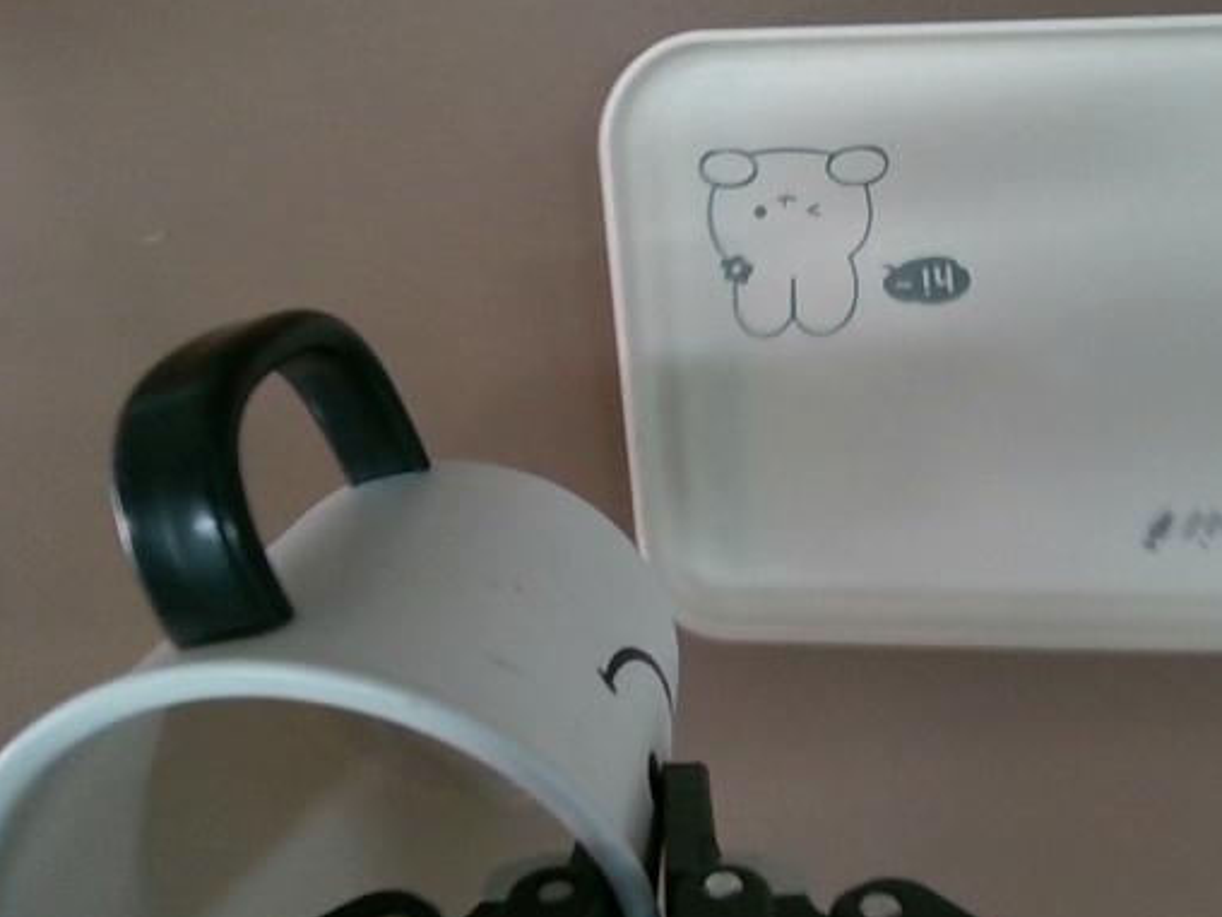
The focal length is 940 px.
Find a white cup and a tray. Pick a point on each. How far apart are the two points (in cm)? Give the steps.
White cup: at (455, 716), depth ≈ 10.9 cm
Tray: at (1059, 333), depth ≈ 30.3 cm
Difference in the image plane ≈ 15.9 cm
Depth difference = 30.3 - 10.9 = 19.4 cm
Distance = √(difference in the image plane² + depth difference²) = √(15.9² + 19.4²) = 25.1 cm
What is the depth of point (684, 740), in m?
0.400
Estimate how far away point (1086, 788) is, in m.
0.392
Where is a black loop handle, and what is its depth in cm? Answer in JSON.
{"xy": [193, 547], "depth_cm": 10.8}
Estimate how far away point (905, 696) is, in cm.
37.9
